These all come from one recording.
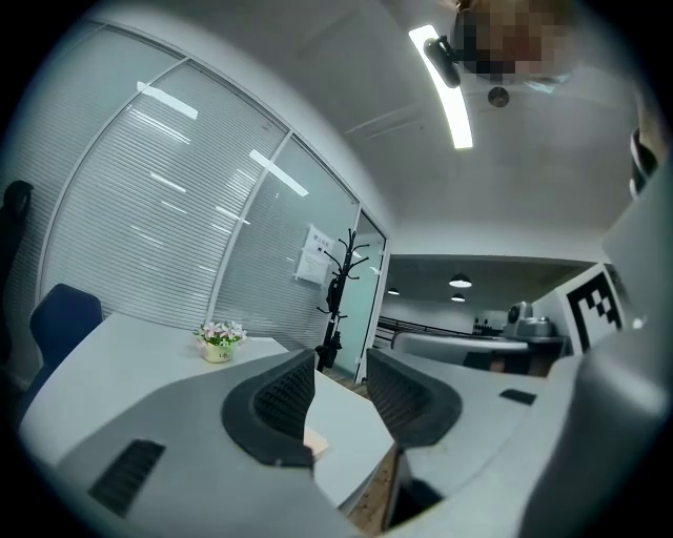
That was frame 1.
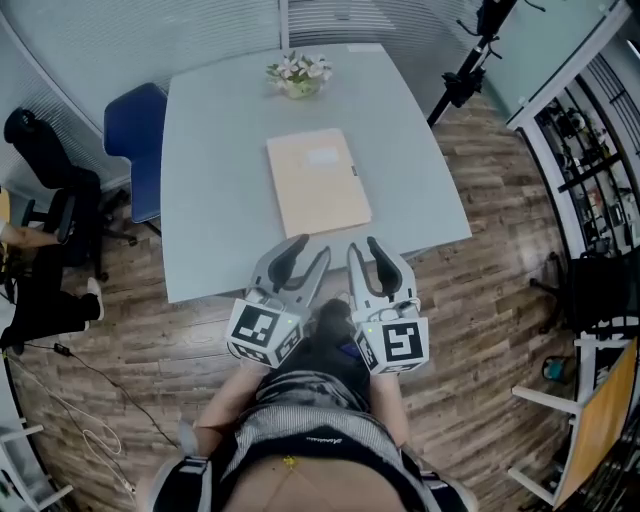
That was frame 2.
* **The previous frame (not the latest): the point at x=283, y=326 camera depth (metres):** 1.15
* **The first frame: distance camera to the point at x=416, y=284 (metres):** 4.60
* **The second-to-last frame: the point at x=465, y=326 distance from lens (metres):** 4.04
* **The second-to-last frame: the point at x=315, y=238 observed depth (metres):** 1.34
